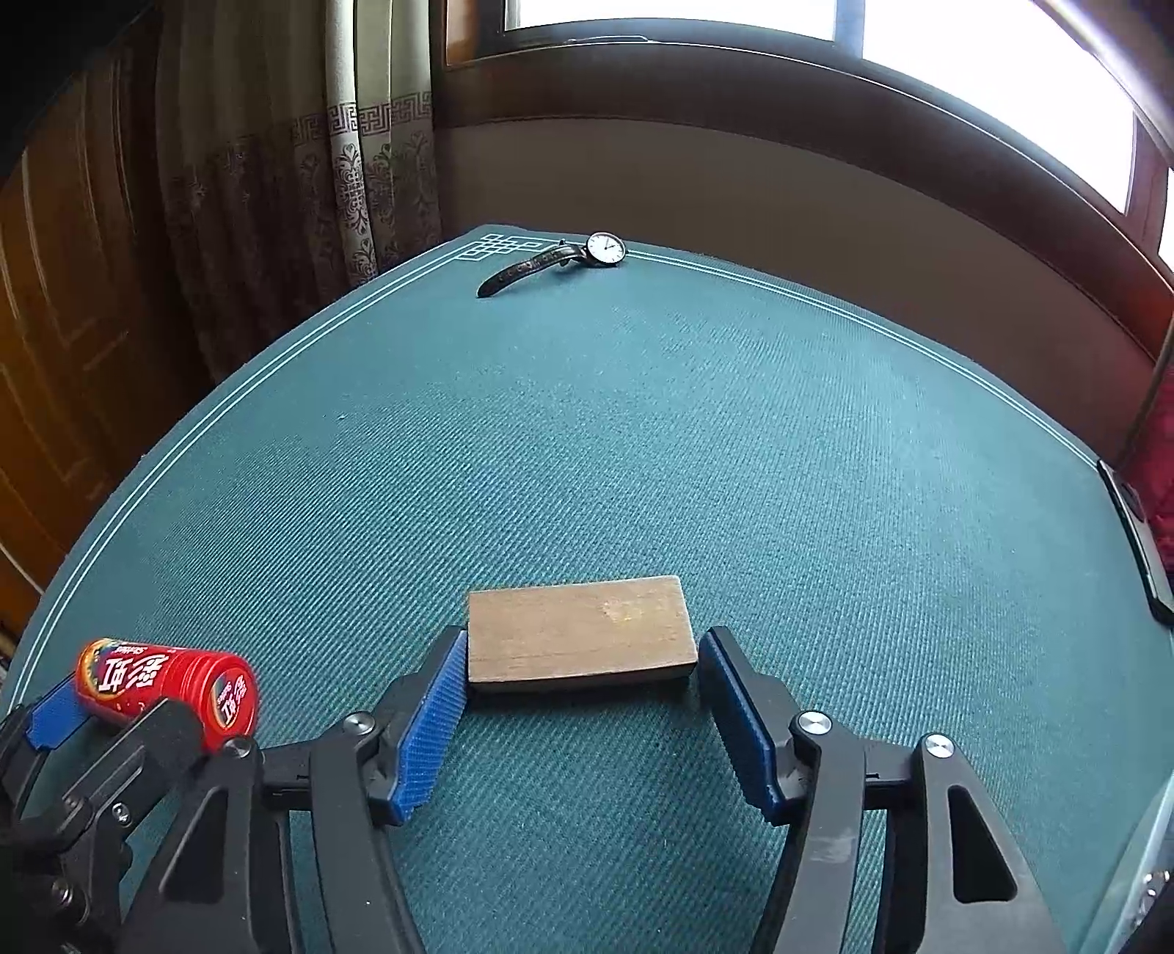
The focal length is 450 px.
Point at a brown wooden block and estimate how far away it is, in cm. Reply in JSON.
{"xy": [621, 630], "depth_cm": 11.5}
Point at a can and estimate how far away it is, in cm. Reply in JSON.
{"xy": [218, 684], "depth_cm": 8.9}
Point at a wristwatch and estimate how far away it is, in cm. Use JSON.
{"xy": [605, 249], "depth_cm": 30.6}
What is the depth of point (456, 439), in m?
0.183
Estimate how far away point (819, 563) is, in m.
0.146
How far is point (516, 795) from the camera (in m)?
0.101
